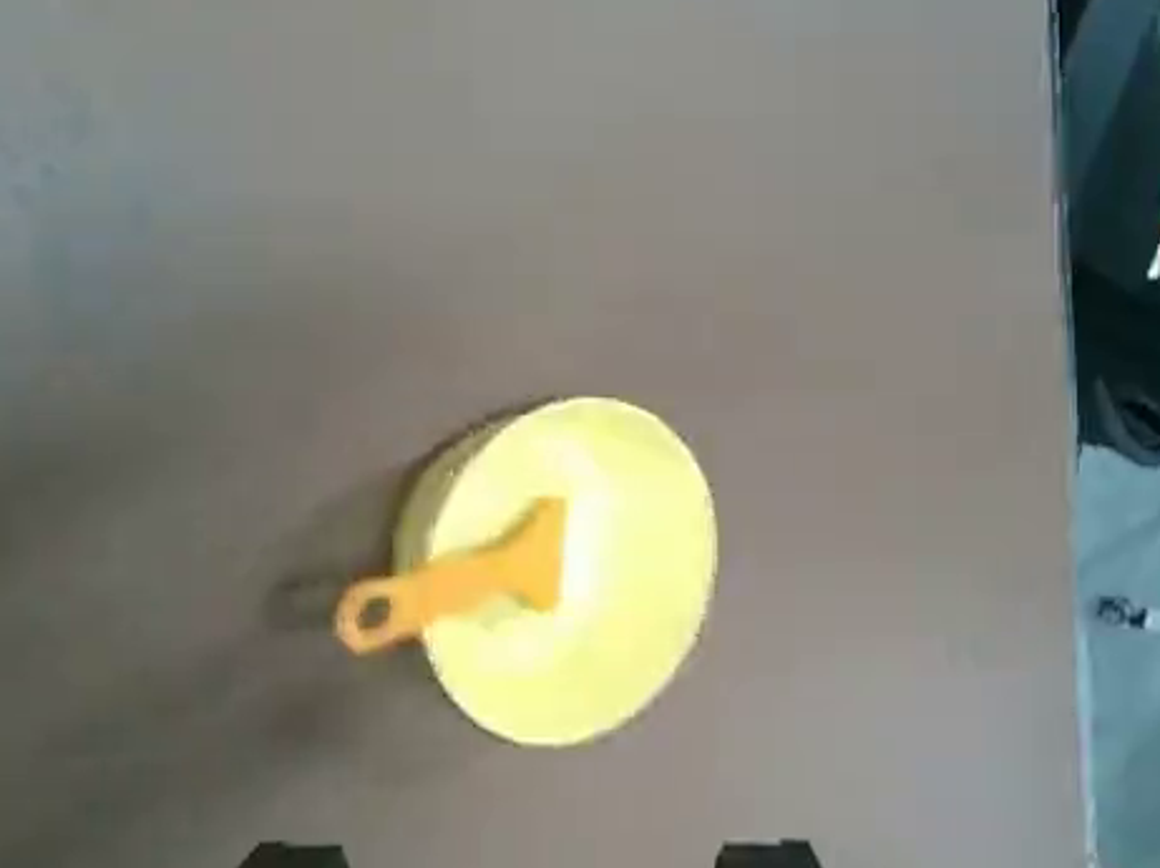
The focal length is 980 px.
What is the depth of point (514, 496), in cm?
35.1
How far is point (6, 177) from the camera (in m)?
0.25
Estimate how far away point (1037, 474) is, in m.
0.57
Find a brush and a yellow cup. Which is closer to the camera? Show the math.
Brush: at (451, 589), depth ≈ 30.0 cm
Yellow cup: at (572, 574), depth ≈ 37.5 cm
Compare the depths: 30.0 < 37.5
Closer to the camera: brush
